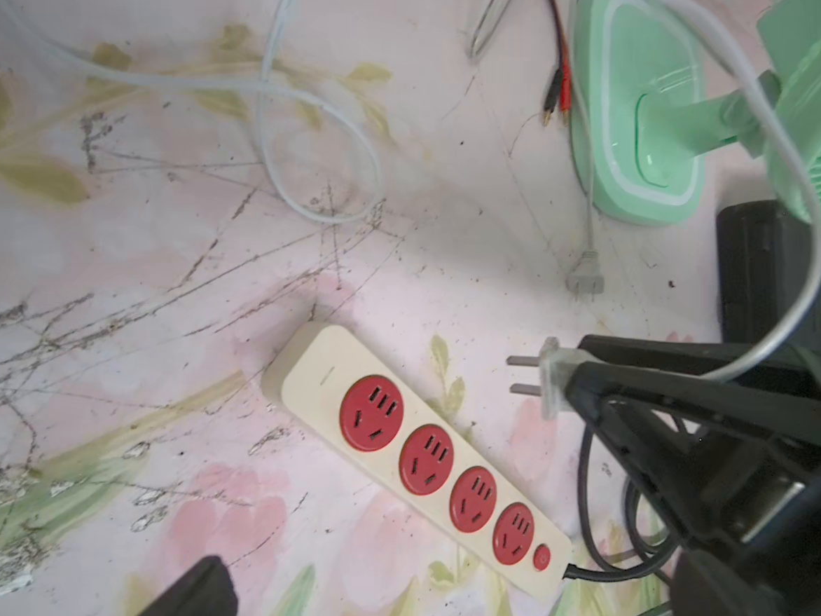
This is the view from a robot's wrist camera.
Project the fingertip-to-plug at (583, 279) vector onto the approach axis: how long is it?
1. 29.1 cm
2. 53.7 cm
1
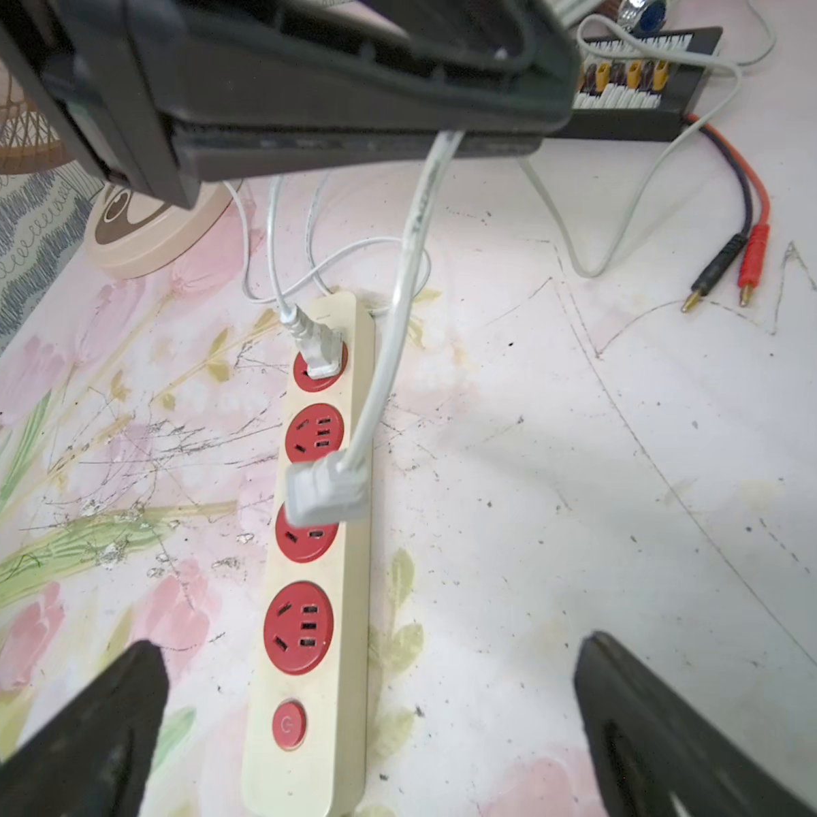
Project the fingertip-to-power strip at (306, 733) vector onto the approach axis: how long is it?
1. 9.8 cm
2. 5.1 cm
2
